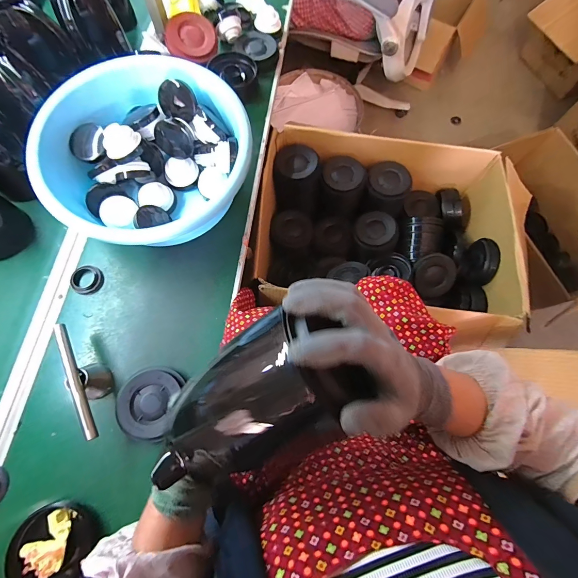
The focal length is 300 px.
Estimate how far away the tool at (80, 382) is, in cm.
50.7
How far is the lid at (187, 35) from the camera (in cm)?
71.9
